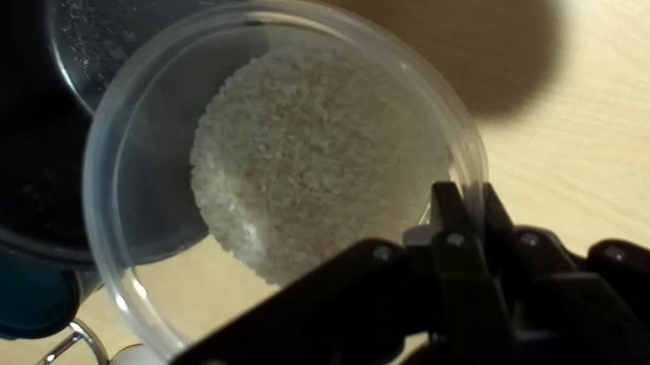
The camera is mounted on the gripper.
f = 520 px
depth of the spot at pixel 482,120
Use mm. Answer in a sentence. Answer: Measured from the camera, the spot at pixel 482,120 is 409 mm away.
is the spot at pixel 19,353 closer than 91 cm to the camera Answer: Yes
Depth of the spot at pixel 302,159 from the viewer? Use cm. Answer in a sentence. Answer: The depth of the spot at pixel 302,159 is 19.8 cm.
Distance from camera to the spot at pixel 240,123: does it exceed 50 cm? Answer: No
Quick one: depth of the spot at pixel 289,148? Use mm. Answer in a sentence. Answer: From the lens, the spot at pixel 289,148 is about 198 mm away.
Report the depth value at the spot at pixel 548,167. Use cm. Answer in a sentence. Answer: In this image, the depth of the spot at pixel 548,167 is roughly 41.8 cm.
